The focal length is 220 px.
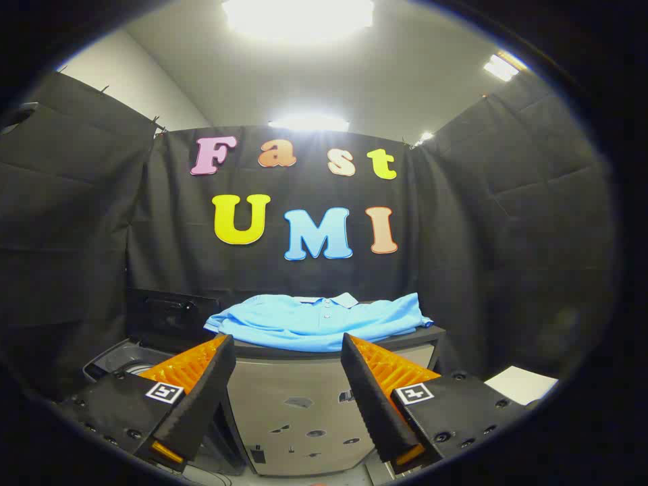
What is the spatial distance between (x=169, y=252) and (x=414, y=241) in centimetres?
134.4

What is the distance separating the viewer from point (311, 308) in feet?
1.335

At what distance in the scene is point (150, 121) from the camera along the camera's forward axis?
0.919m

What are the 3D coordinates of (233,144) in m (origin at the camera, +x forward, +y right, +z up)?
(1.181, -0.547, 0.728)

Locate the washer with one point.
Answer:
[117,358]

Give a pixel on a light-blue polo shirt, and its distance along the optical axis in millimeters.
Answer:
(319, 321), 340 millimeters

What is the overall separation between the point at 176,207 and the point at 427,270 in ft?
4.675

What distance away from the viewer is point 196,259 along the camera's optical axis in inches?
39.86

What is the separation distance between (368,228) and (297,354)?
1.007 m

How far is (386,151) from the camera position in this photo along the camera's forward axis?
4.423 feet

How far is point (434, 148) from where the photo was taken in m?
1.100

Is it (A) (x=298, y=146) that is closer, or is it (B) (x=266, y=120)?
(A) (x=298, y=146)

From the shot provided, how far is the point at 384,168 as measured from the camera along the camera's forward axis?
130.8 cm

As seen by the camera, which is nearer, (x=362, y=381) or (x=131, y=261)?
(x=362, y=381)

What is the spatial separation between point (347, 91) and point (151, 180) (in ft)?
7.540

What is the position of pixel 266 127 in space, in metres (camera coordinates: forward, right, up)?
(1.259, -0.352, 0.899)

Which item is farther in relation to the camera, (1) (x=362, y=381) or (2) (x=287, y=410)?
(2) (x=287, y=410)

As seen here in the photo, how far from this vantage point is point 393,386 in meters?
0.079

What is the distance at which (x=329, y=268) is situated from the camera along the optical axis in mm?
1142

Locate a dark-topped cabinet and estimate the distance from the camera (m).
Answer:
[299, 412], 0.250 m
